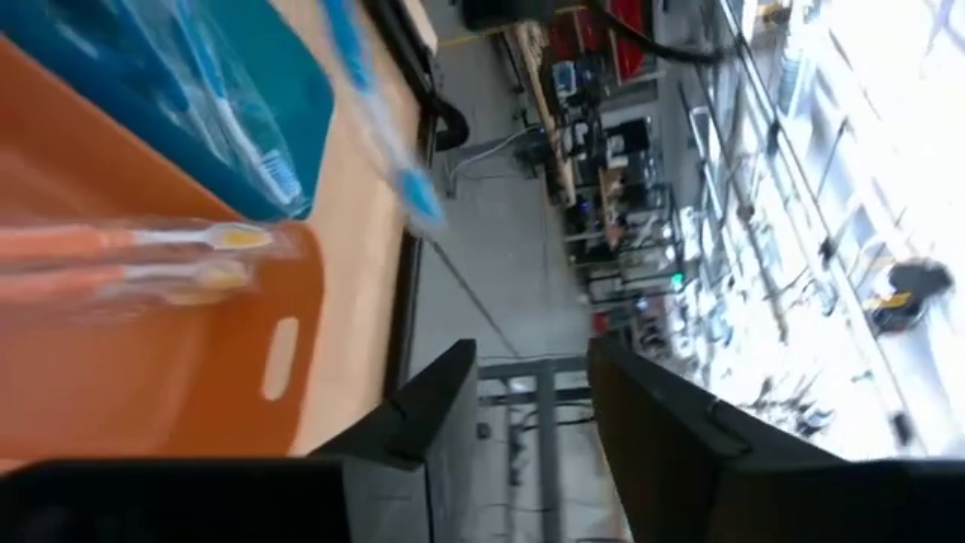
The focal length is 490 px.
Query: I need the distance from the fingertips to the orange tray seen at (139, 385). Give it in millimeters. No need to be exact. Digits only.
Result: 236
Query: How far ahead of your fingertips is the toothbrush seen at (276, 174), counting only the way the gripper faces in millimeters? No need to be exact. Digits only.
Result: 186
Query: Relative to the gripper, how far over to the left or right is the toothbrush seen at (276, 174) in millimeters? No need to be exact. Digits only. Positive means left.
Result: +131
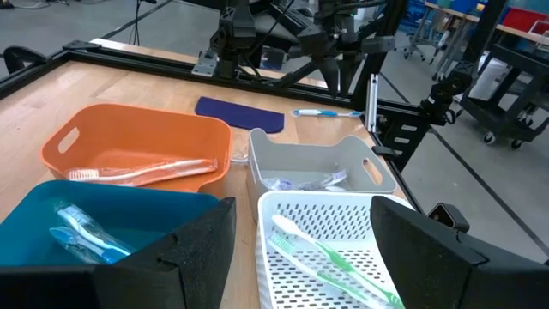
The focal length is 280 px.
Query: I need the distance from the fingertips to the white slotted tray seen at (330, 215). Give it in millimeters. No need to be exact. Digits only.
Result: 229
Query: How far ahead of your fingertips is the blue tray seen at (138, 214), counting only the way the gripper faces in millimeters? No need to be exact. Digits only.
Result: 172
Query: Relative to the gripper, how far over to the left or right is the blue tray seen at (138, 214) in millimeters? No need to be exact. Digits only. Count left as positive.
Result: +165
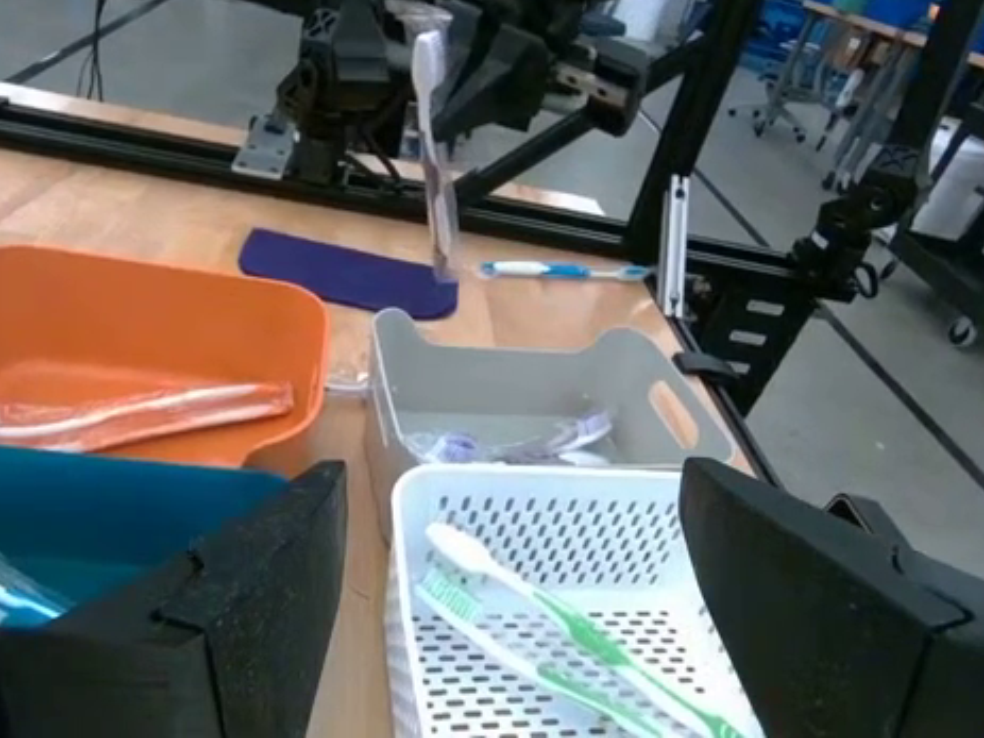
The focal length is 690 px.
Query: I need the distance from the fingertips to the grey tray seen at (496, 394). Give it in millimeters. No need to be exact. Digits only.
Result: 366
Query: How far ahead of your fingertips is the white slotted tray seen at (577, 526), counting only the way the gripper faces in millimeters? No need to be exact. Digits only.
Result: 187
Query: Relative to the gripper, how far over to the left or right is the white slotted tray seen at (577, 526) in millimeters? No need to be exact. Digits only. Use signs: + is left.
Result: -51
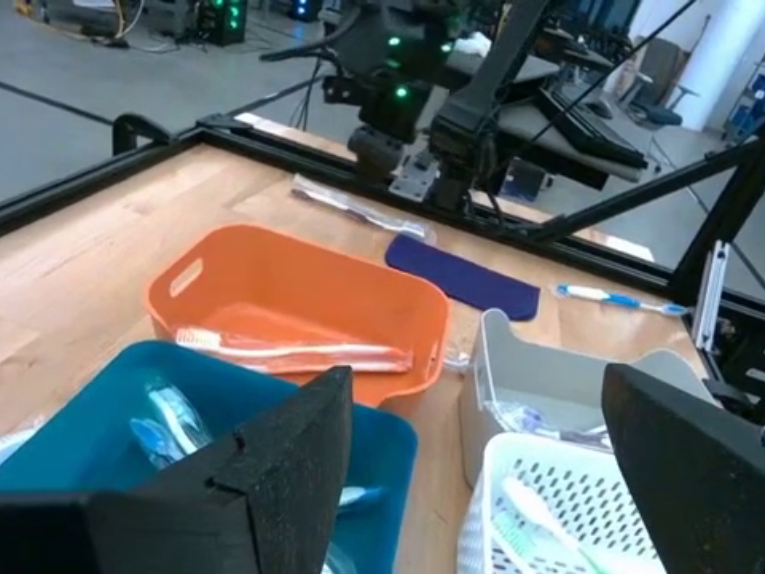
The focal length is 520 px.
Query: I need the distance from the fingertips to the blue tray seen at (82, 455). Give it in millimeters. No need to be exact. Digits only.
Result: 272
